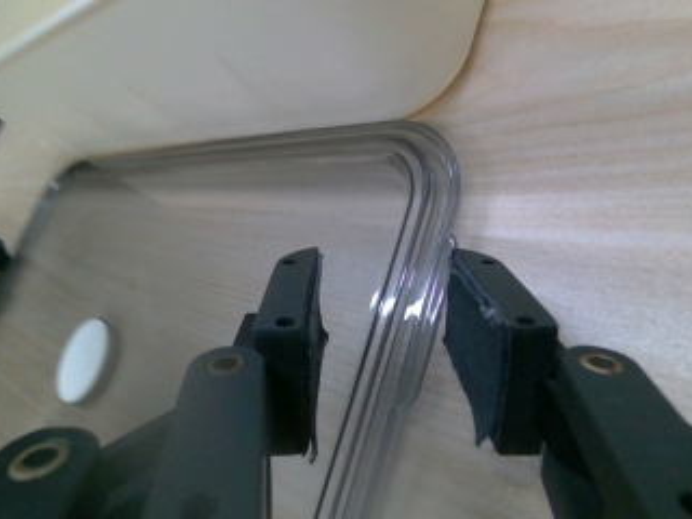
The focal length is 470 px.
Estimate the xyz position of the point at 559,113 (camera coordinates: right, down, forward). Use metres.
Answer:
(0.055, -0.038, 0.121)

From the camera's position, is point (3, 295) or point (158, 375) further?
point (3, 295)

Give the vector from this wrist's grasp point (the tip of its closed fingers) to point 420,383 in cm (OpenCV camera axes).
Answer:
(1.0, 2.3, 0.0)

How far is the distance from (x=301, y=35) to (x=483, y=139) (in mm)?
56

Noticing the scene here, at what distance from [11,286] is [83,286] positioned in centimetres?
9.5

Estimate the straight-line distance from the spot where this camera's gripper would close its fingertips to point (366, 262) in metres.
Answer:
0.022

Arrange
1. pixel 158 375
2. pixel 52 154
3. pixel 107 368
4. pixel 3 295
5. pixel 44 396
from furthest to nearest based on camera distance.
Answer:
pixel 52 154 → pixel 3 295 → pixel 44 396 → pixel 107 368 → pixel 158 375

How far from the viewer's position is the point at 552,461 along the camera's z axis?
0.066 meters

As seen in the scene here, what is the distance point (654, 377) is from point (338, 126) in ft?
0.380

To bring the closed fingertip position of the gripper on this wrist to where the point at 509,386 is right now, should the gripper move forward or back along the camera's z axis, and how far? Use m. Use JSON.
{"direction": "back", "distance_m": 0.043}

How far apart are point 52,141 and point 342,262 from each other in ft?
0.766

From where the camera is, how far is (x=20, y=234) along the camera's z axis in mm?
316

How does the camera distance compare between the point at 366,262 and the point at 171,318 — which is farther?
the point at 171,318

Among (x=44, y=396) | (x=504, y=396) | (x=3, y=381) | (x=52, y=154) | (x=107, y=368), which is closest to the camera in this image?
(x=504, y=396)

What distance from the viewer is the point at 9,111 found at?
24.3cm

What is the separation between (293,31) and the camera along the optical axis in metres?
0.118

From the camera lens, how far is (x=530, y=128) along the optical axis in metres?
0.124

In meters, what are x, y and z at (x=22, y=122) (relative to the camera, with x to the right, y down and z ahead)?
(-0.179, -0.076, 0.257)

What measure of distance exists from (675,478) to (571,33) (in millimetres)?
120

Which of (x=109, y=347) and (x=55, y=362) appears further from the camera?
(x=55, y=362)

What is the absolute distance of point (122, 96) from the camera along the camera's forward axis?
0.602 feet

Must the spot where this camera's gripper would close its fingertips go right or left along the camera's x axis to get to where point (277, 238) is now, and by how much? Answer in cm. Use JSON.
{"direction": "left", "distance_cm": 3.2}

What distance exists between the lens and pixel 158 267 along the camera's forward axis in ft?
0.651

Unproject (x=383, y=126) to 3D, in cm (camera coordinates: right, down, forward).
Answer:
(1.2, -4.2, 15.0)

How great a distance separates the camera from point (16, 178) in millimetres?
387

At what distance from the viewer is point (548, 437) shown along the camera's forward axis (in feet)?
0.222

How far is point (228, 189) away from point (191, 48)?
62mm
